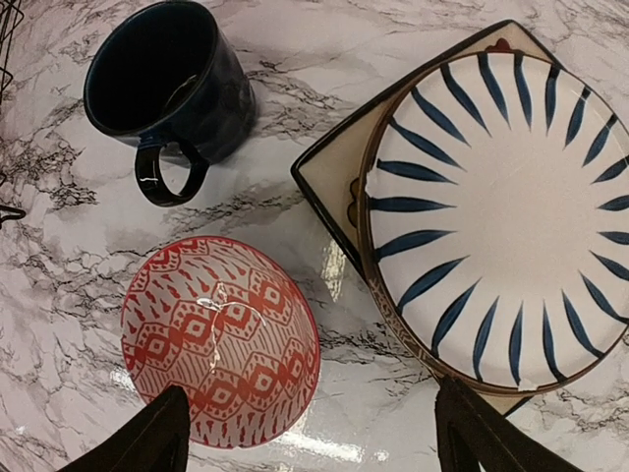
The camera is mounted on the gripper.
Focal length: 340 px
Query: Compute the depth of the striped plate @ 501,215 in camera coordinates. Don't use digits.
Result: seventeen centimetres
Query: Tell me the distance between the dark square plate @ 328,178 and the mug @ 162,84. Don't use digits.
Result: fourteen centimetres
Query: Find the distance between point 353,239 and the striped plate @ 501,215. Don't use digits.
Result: nine centimetres
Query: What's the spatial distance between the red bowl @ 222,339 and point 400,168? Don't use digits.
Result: fifteen centimetres
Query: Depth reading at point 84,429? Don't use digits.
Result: twenty-three centimetres
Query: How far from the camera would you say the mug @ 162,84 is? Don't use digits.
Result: twenty-two centimetres
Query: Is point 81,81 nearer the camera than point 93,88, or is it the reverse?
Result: point 93,88
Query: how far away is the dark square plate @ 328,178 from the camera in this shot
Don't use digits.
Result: twenty centimetres
